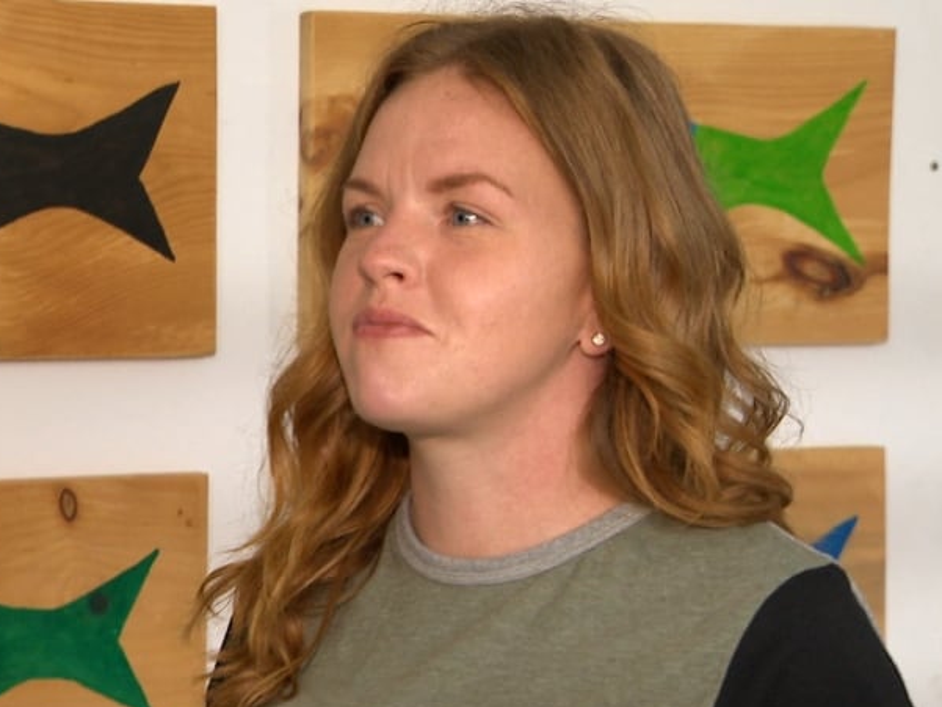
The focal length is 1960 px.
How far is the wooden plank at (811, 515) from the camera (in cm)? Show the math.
Opposite edges: (878, 446), (882, 634)
Physical size ≈ 21.6 cm
Size in pixels = √((882 − 878)² + (634 − 446)²) = 188 px
Distance from the camera = focal length × physical size / size in pixels = 1960 × 21.6 / 188 = 225.2 cm
